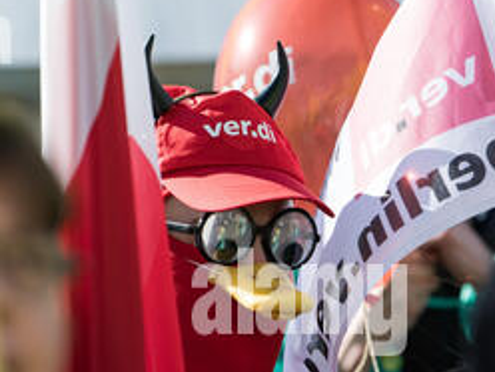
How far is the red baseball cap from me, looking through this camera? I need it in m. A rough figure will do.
approx. 2.1 meters
